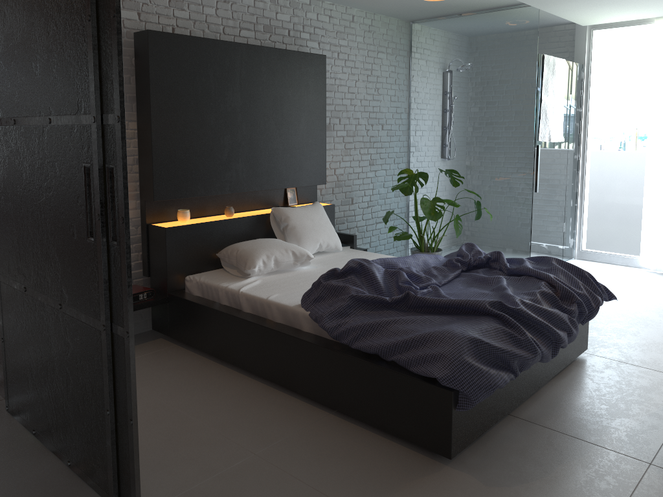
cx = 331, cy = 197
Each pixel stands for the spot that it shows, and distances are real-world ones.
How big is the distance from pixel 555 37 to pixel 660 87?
1.28 meters

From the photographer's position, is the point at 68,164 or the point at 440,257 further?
the point at 440,257

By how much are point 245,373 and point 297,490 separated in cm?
116

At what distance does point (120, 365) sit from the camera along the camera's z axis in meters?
2.04

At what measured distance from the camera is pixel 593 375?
3300 mm

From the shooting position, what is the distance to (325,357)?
2834mm

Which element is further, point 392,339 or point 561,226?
point 561,226

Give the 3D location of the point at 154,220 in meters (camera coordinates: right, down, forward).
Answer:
(-1.21, 0.16, 3.92)

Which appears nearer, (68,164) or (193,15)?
(68,164)

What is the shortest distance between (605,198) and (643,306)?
1.78m

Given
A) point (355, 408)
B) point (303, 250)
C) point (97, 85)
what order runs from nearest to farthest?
point (97, 85), point (355, 408), point (303, 250)

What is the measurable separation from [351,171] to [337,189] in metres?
0.26

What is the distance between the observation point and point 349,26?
17.6 feet

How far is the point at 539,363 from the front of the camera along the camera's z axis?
119 inches

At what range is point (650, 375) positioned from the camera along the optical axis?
3.29 meters

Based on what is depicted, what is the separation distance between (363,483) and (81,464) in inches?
44.6

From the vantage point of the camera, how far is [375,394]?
8.65 ft

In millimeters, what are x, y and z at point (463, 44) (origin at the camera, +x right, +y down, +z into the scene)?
(1315, -1522, 5681)

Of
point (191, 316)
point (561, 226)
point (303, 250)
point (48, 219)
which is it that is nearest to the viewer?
point (48, 219)

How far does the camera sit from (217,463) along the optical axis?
2.42 meters

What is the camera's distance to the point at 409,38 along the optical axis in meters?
6.09

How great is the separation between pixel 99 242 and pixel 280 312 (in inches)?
54.4

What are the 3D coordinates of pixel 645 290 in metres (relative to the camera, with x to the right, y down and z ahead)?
(2.77, 0.82, 5.04)
